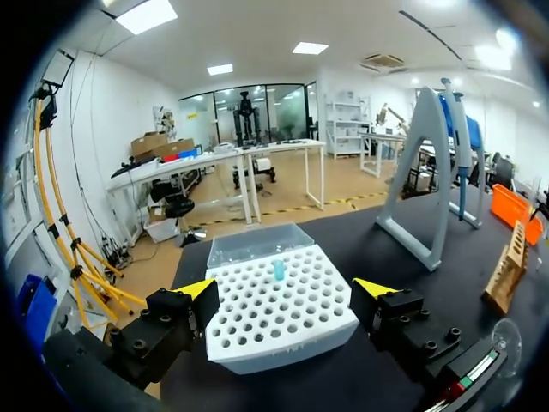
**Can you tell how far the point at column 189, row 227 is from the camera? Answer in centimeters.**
190.7 centimeters.

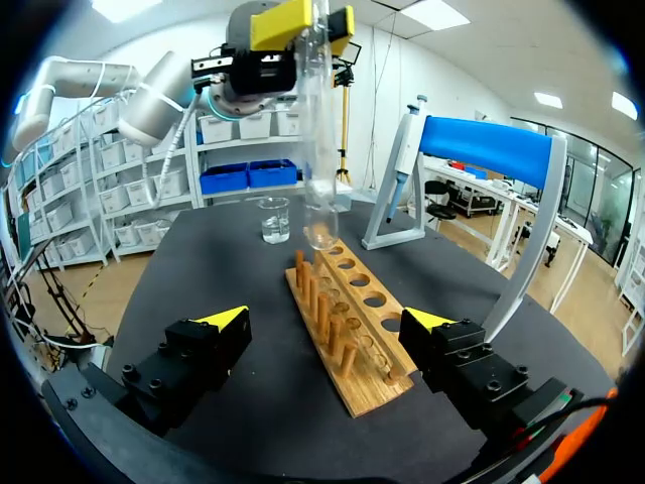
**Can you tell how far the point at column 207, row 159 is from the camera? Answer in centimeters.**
190.5 centimeters.

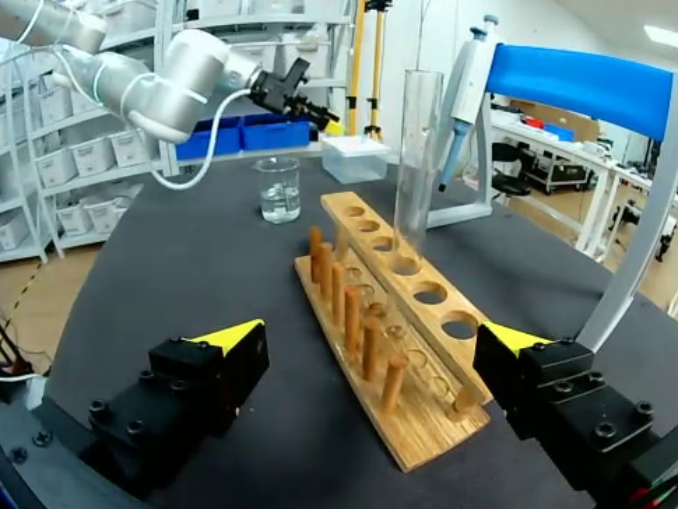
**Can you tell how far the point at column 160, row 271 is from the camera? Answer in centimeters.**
32.4 centimeters.

